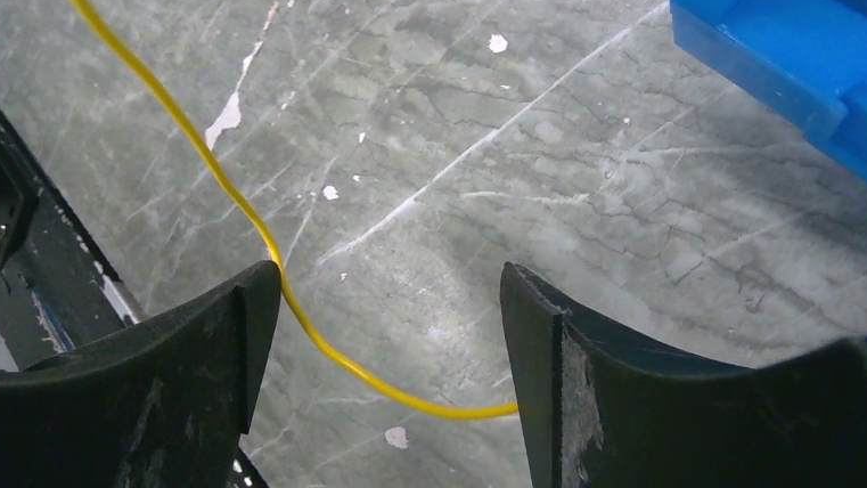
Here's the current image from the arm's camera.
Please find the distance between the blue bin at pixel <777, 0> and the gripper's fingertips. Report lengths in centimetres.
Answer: Around 11 cm to the blue bin at pixel <777, 0>.
